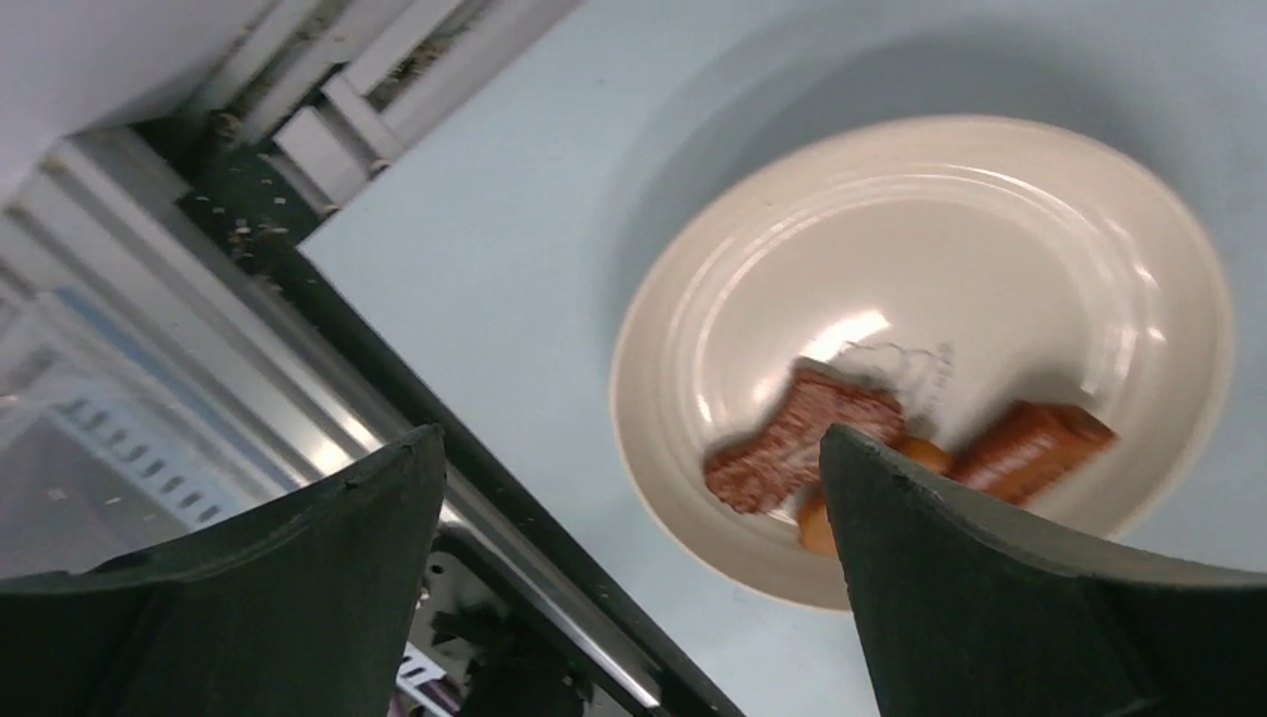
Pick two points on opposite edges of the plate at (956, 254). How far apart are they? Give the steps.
True span ≈ 19.4 cm
Opposite edges: (617, 434), (1219, 267)
Span in the image = √((1219 - 617)² + (434 - 267)²) = 625 px
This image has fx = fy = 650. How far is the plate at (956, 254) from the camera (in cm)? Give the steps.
Distance = focal length × true span / span in the image = 650 × 19.4 / 625 = 20.2 cm
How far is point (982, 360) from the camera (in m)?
0.233
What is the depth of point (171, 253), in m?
0.252
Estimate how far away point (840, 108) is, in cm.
20.2
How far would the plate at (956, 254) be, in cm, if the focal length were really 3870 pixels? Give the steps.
Distance = focal length × true span / span in the image = 3870 × 19.4 / 625 = 120.1 cm
